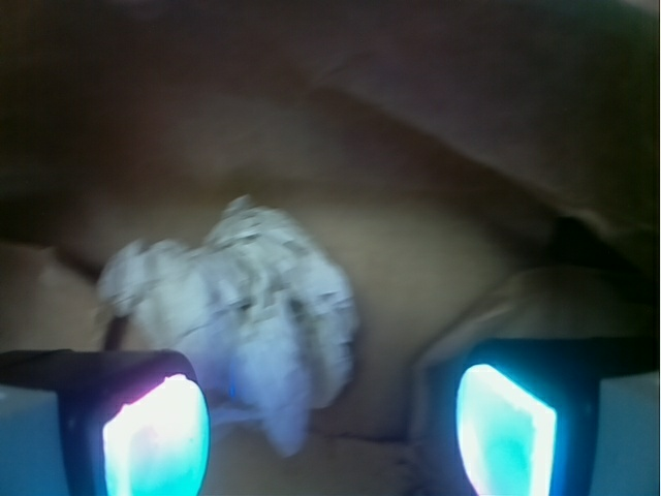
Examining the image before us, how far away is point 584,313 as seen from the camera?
10.1 cm

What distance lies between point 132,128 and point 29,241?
2.31 inches

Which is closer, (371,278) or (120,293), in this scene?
(120,293)

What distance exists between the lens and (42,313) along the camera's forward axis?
0.352ft

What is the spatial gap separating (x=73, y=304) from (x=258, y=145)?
0.258ft

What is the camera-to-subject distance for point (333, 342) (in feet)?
0.295

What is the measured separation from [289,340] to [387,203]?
2.21 inches

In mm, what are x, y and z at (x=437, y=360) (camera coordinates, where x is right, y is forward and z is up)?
(40, 109, -34)

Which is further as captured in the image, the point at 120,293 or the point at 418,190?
the point at 418,190

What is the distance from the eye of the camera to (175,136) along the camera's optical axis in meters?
0.096

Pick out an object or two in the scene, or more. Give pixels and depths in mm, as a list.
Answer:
- white paper (243, 309): 82 mm

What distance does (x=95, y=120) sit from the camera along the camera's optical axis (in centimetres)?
8.9

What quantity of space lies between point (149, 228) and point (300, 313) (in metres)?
0.062

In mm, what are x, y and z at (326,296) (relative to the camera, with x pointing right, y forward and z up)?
(3, 83, -10)

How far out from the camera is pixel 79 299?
10.6 cm

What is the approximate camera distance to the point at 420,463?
108mm

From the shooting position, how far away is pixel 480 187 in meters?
0.103
